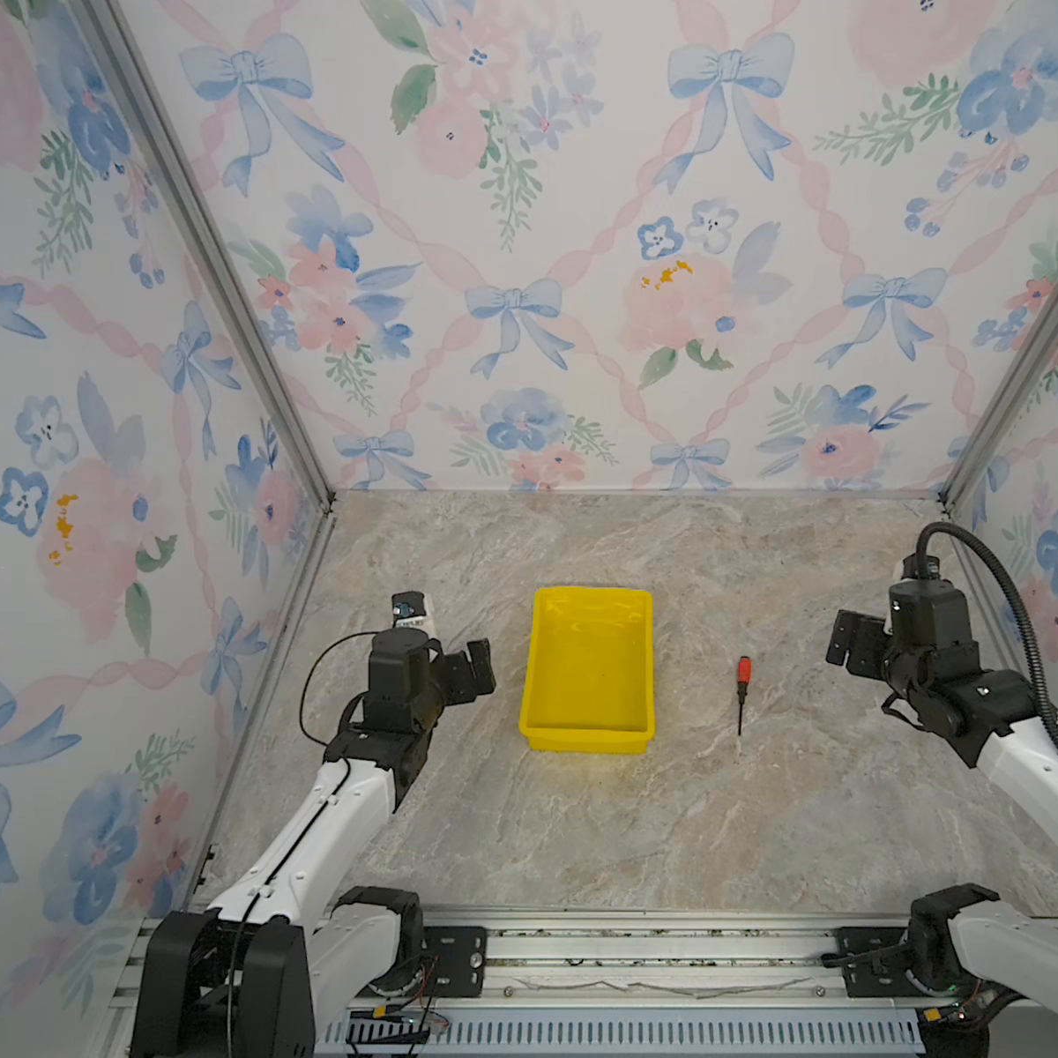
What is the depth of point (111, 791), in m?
0.723
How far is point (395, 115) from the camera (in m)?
0.792
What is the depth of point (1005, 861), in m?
0.828
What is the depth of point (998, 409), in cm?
108.2
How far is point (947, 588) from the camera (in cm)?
61.9
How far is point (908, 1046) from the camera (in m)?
0.712
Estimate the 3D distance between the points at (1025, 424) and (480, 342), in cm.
87.9
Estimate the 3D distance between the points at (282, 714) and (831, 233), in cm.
102.6
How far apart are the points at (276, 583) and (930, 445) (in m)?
1.163
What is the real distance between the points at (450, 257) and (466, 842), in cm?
79.5
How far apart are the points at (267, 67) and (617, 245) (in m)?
0.452
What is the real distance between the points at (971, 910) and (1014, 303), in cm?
83.0
